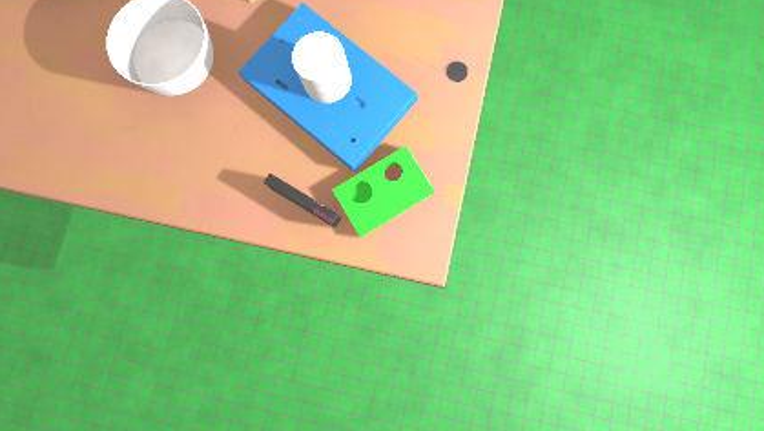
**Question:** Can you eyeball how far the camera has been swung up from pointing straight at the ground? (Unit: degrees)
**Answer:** Approximately 9°.

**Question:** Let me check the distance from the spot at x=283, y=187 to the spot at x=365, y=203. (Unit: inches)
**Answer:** Approximately 3.4 in.

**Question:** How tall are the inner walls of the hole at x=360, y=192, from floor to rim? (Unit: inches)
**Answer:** Approximately 0.5 in.

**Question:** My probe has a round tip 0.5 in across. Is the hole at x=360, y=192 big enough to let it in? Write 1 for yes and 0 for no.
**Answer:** 1

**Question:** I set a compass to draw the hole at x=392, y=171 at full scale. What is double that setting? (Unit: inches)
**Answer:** Approximately 0.8 in.

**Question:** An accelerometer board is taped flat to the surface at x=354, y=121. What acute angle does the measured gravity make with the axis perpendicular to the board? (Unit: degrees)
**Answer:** Approximately 0°.

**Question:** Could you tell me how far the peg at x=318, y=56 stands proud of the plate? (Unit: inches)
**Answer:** Approximately 2.7 in.

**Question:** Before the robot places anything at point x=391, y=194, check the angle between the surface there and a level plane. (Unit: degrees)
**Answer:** Approximately 0°.

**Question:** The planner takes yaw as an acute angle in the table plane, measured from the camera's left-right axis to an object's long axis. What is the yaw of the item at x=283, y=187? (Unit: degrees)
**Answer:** Approximately 31°.

